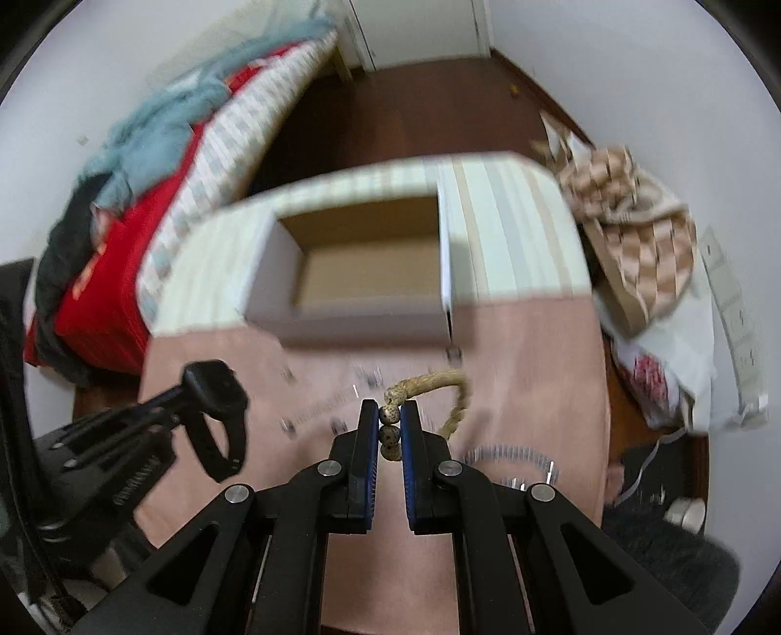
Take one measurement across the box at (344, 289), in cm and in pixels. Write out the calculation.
Physical size ≈ 14.0 cm
Edge pixels: (344, 204), (344, 344)
Size in pixels = 344 − 204 = 140 px
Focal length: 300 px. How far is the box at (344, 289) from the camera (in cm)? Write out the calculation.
Depth = focal length × physical size / size in pixels = 300 × 14.0 / 140 = 30.0 cm
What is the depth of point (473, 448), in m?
0.22
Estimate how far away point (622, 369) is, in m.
0.52
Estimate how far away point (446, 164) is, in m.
0.35
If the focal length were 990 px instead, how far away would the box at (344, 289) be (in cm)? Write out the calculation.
Depth = focal length × physical size / size in pixels = 990 × 14.0 / 140 = 99.0 cm
